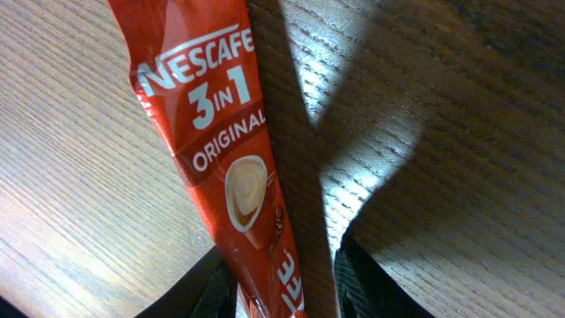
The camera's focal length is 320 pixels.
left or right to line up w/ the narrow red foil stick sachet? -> left
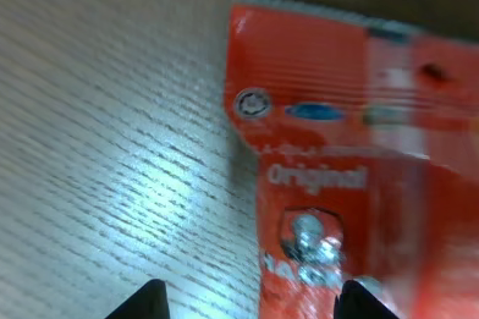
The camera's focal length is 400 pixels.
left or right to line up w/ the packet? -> right
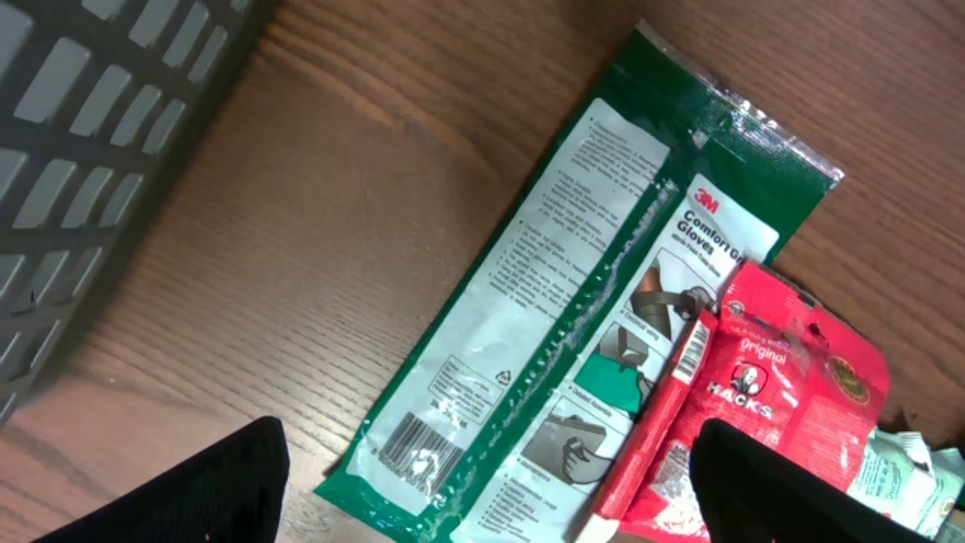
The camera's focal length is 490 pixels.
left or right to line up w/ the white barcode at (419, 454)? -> left
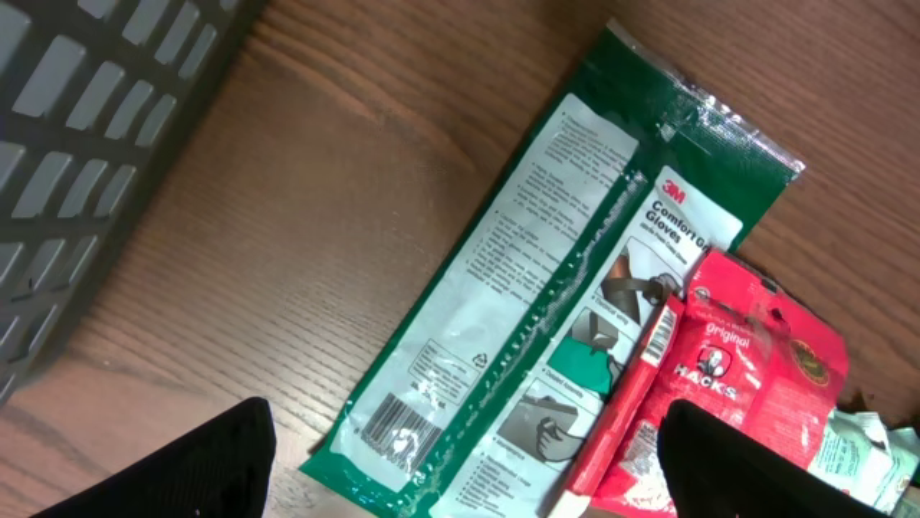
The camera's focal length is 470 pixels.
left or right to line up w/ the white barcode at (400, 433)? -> left
